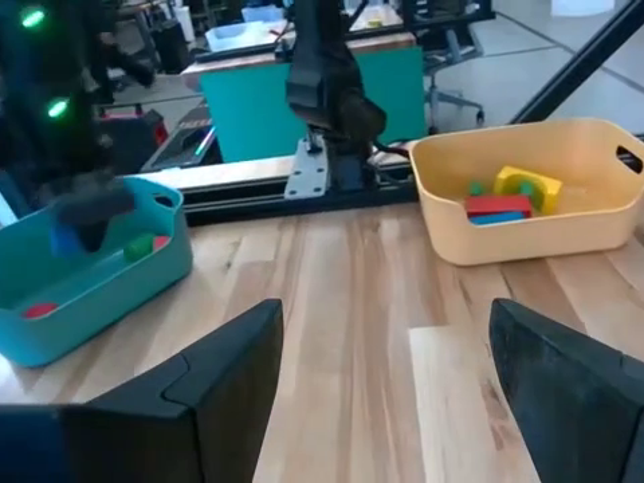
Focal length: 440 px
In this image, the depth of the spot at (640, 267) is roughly 0.354 m.
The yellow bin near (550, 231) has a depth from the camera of 0.360 m.
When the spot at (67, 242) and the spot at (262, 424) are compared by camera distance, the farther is the spot at (67, 242).
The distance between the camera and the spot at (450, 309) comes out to 0.357 m.
